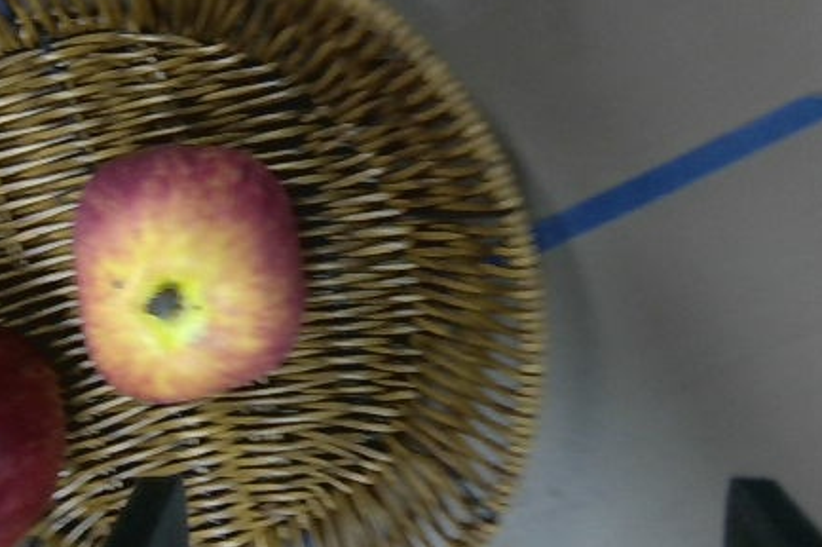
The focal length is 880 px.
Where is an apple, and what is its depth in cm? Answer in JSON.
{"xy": [183, 236], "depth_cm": 21.8}
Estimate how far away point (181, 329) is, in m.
0.221
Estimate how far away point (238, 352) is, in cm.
22.5
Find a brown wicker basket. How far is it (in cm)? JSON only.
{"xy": [14, 40], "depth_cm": 26.5}
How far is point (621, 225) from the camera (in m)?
0.284
